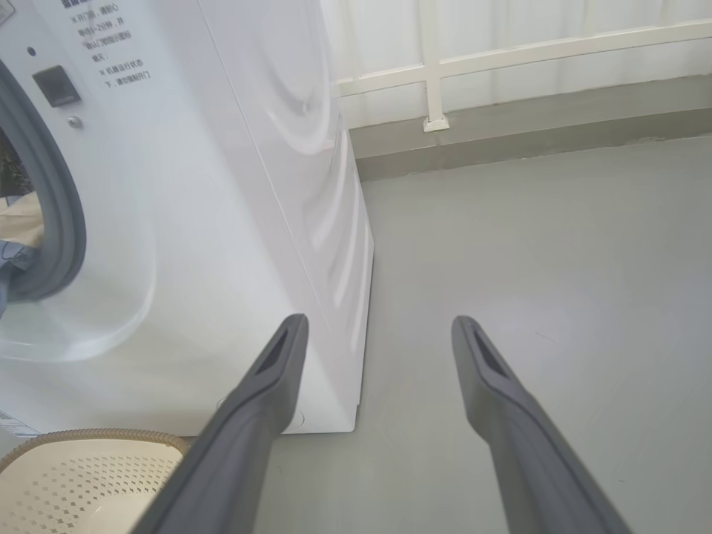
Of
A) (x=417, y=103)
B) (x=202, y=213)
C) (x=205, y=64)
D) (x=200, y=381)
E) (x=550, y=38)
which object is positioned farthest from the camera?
(x=417, y=103)

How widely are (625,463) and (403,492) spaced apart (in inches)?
10.51

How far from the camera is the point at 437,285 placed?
70.0 centimetres

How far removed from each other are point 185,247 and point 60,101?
0.121m

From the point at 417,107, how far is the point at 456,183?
33.7cm

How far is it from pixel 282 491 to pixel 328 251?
32.5 cm

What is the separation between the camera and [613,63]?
1047 mm

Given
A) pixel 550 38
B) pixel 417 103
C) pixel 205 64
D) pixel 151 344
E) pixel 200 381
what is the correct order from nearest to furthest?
pixel 205 64 < pixel 151 344 < pixel 200 381 < pixel 550 38 < pixel 417 103

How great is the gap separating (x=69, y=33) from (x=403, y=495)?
20.20 inches

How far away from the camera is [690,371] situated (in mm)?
455

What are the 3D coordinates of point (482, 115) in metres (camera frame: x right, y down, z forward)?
(0.387, -0.464, 1.126)

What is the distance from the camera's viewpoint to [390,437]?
485 mm

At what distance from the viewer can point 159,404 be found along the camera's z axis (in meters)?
0.460

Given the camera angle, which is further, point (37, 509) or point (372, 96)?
point (372, 96)

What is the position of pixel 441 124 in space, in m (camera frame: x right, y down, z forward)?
(0.259, -0.428, 1.114)

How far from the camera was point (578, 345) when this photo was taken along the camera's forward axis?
527 millimetres

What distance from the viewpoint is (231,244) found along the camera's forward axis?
0.939 ft

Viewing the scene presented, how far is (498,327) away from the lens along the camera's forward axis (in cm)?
58.8

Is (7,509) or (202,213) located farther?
(7,509)

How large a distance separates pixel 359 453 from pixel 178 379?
253 mm

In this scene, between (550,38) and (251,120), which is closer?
(251,120)

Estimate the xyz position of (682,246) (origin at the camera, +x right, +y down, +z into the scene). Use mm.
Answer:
(601, -39, 633)

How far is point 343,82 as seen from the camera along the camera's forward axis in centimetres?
108.9
